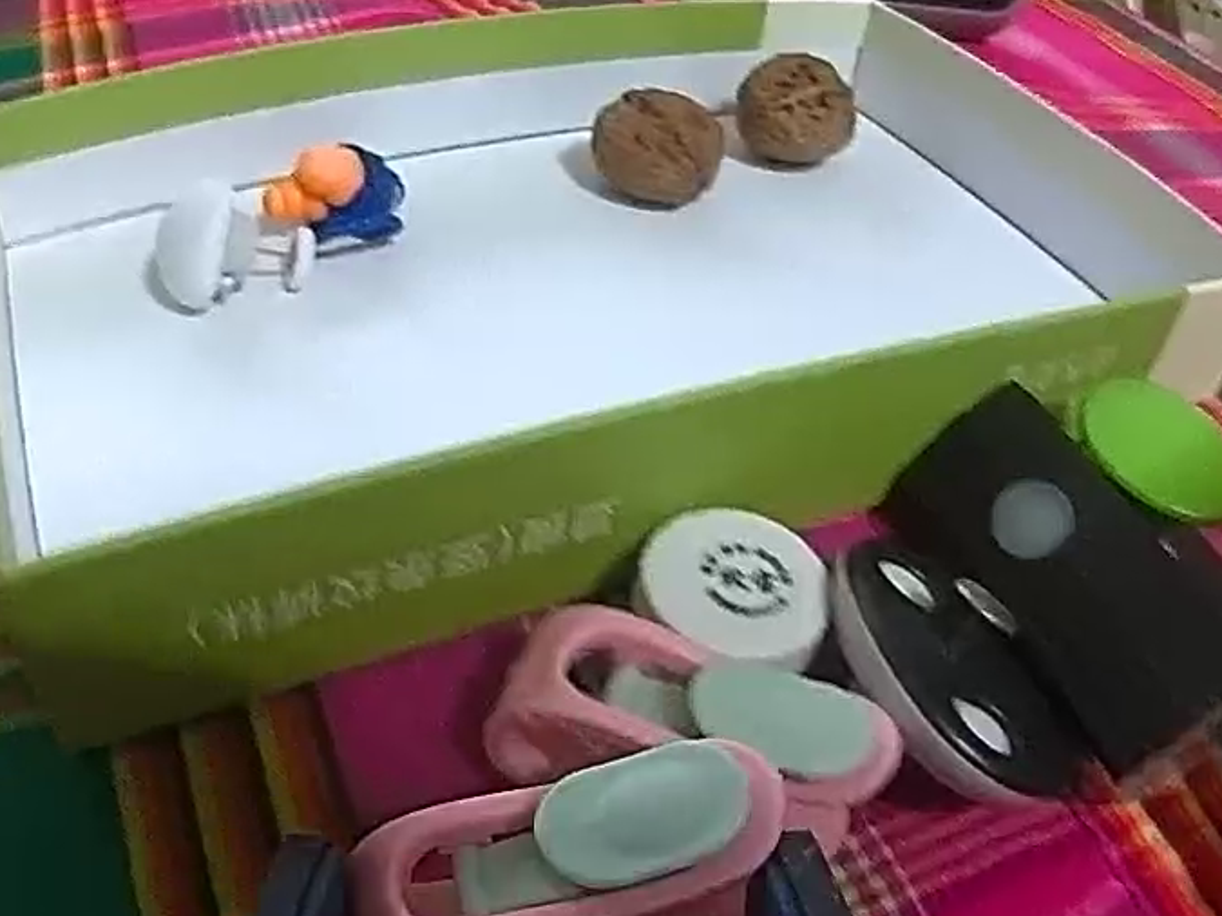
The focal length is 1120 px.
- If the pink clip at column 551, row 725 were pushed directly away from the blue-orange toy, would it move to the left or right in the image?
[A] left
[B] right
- B
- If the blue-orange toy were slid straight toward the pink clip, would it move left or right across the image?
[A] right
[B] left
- A
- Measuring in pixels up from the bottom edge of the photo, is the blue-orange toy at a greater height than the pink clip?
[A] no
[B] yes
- B
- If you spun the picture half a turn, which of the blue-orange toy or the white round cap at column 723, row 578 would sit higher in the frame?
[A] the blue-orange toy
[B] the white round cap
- B
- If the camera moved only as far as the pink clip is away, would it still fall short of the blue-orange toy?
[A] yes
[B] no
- A
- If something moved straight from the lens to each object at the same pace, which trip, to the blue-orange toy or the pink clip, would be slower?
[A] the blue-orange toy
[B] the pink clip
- A
